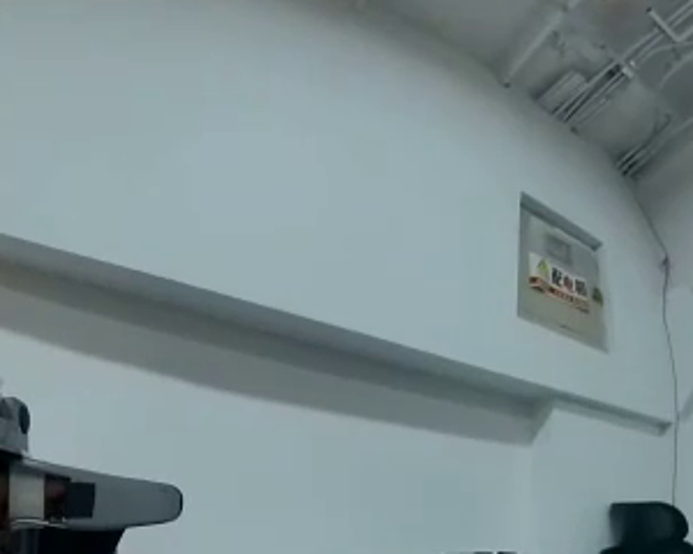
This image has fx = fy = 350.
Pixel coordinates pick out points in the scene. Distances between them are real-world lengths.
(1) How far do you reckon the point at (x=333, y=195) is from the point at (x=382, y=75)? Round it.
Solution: 64 centimetres
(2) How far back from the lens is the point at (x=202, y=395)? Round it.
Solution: 80 centimetres
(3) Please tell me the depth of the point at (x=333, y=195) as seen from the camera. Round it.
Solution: 96 centimetres
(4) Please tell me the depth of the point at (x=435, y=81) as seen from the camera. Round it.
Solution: 139 centimetres
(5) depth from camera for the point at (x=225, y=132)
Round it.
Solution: 98 centimetres
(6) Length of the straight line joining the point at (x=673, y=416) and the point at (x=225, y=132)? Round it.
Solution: 177 centimetres
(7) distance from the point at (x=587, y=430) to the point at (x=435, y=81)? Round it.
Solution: 144 centimetres
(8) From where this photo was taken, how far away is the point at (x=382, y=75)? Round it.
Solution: 130 centimetres
